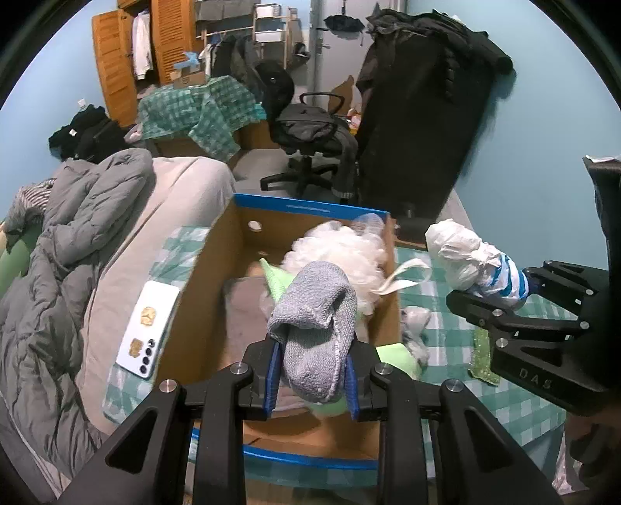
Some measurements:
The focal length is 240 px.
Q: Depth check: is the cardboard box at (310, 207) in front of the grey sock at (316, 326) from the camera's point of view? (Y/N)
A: N
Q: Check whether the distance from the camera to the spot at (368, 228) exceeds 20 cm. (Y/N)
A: Y
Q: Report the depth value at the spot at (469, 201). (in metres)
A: 0.895 m from the camera.
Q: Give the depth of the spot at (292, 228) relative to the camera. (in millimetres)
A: Estimated at 350 mm.
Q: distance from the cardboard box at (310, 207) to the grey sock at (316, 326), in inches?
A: The distance is about 9.5 in.
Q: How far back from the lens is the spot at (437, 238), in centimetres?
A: I'd say 13.7 cm.
